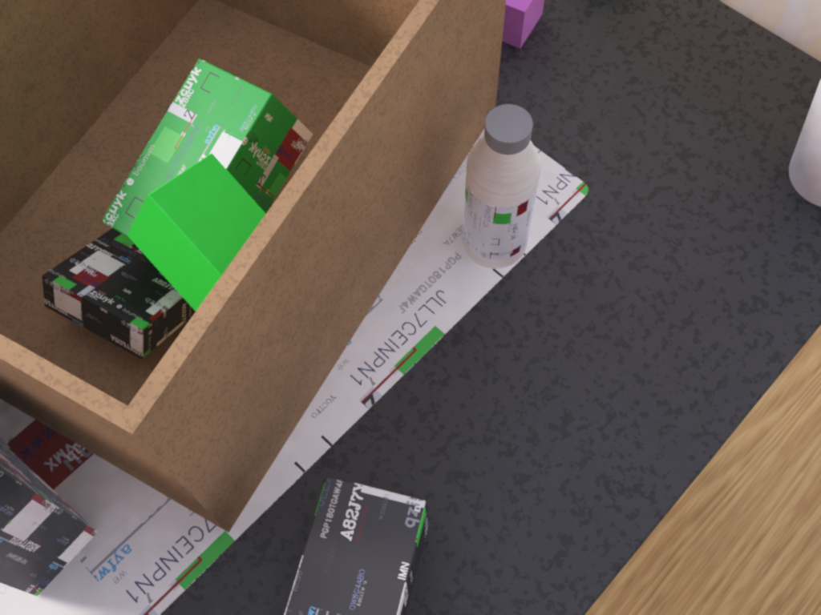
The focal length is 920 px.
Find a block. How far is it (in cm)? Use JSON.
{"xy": [196, 227], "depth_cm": 53.4}
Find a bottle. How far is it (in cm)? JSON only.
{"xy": [501, 189], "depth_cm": 60.6}
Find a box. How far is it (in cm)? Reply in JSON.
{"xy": [116, 295], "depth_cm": 64.0}
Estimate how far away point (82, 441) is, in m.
0.61
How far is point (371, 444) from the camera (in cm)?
64.7
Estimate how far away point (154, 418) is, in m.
0.44
